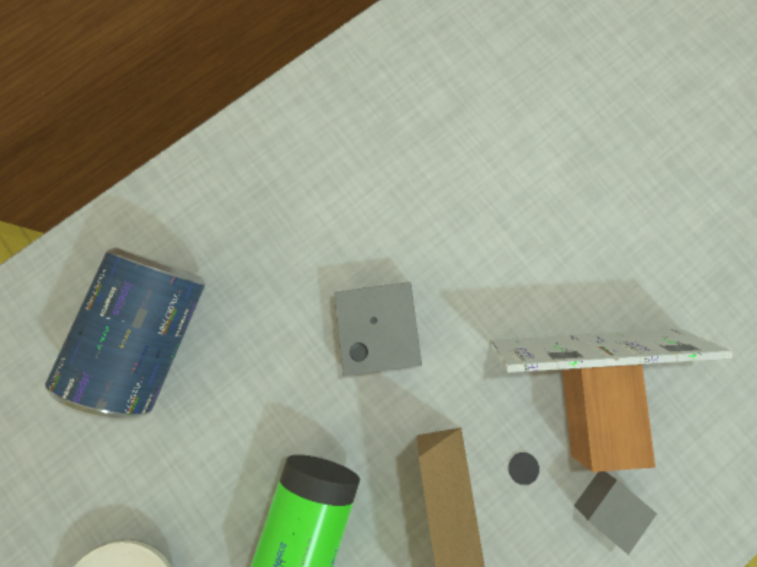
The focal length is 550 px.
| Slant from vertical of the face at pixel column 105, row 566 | 59 deg |
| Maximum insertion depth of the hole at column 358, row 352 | 1.1 centimeters |
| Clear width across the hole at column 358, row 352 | 1.5 centimeters |
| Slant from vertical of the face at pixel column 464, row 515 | 24 deg |
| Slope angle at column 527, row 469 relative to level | 0 deg |
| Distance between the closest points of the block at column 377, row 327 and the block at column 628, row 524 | 16.2 centimeters |
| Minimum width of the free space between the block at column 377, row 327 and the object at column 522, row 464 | 10.3 centimeters |
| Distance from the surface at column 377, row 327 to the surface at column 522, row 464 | 16.0 centimeters |
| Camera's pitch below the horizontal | 84 deg |
